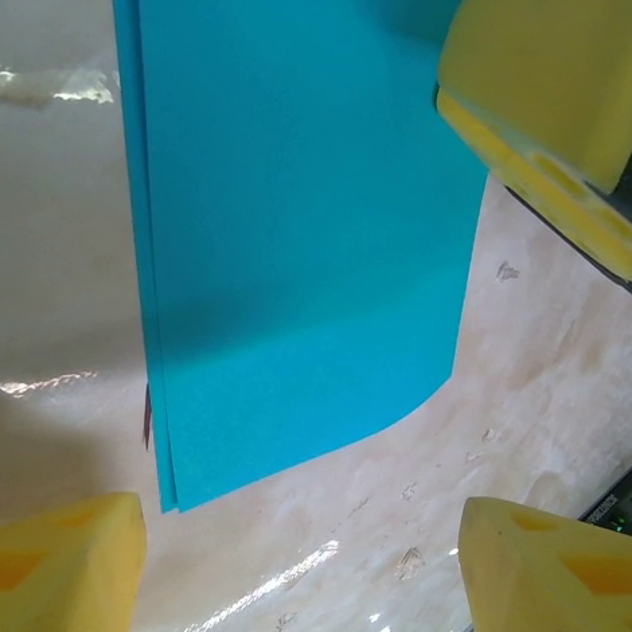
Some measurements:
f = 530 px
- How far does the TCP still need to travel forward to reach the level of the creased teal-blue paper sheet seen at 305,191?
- 3.4 centimeters
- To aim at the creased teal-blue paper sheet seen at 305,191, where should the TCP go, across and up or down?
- Right by 0.0 centimeters; up by 5.1 centimeters
